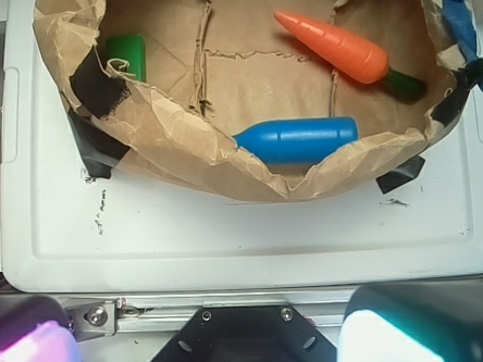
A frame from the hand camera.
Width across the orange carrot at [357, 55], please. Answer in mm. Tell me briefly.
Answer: Looks like 25 millimeters.
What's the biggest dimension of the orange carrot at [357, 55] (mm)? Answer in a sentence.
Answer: That's around 92 millimeters.
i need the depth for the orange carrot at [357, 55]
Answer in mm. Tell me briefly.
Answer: Around 263 millimeters.
